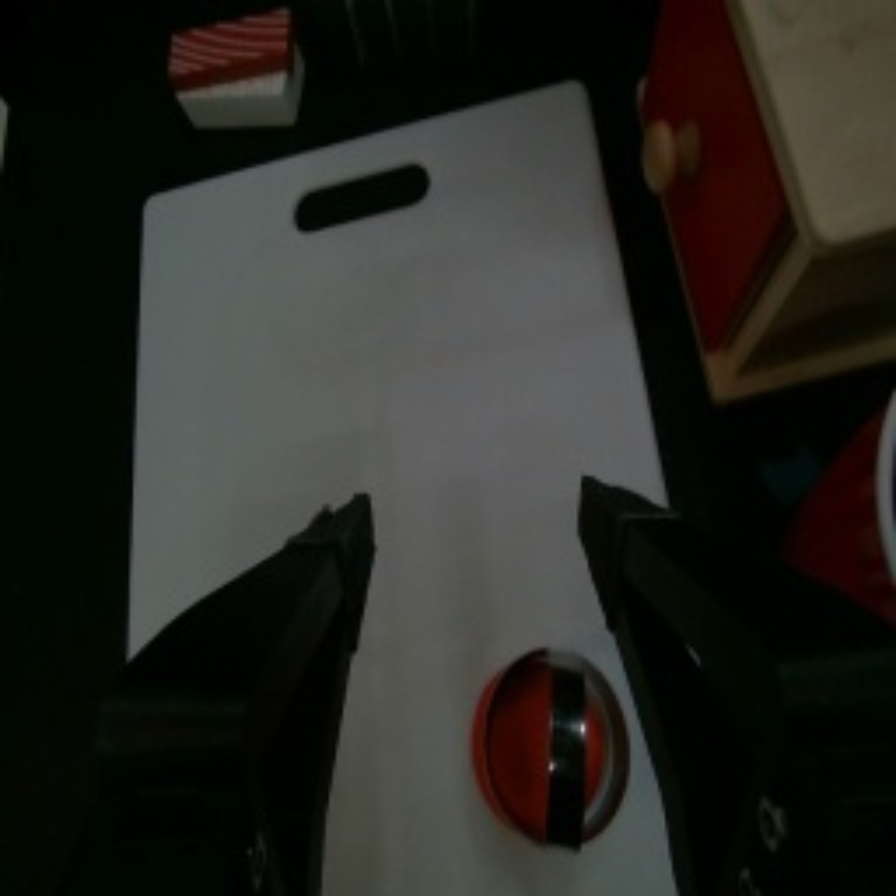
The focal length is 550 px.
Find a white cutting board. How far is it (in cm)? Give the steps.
Location: (460, 358)
Edge pixels: (134, 502), (662, 488)
Size in pixels = √((662 - 134)² + (502 - 488)²) = 528 px
Physical size ≈ 25.3 cm
Depth = focal length × physical size / size in pixels = 550 × 25.3 / 528 = 26.4 cm
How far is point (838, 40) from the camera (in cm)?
16.9
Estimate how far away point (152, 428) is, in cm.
27.9
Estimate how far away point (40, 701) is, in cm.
25.6
